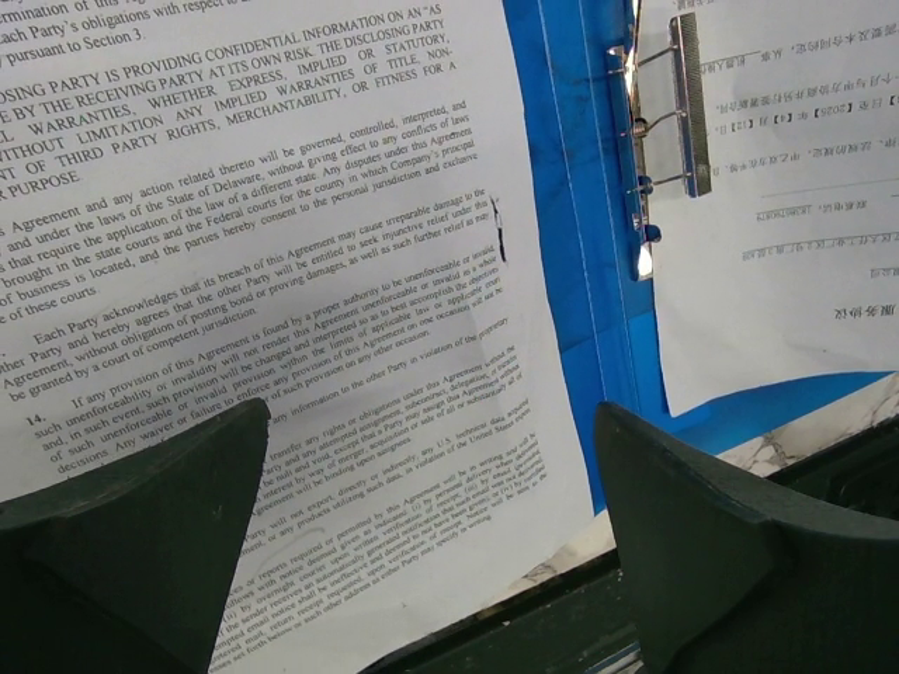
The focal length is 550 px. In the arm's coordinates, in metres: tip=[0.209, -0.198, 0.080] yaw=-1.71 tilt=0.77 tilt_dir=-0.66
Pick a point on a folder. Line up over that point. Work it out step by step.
Folder: pixel (566, 41)
Spot straight below the gripper: (359, 358)
Error right in the image ≈ 0.086 m
Error up in the image ≈ 0.119 m
Image right, in the arm's axes = (cos(yaw), sin(yaw)) = (cos(-1.71), sin(-1.71)) = (-0.139, -0.990)
Image up, in the arm's axes = (-sin(yaw), cos(yaw)) = (0.990, -0.139)
Move = error right × image right + error up × image up = 0.086 × (-0.139, -0.990) + 0.119 × (0.990, -0.139) = (0.106, -0.102) m
New position = tip + move = (0.209, -0.198) + (0.106, -0.102) = (0.315, -0.300) m
Distance to move = √(0.106² + (-0.102)²) = 0.147 m
Lined up before the move (within 0.02 m)? 0.147 ≥ 0.02, so no
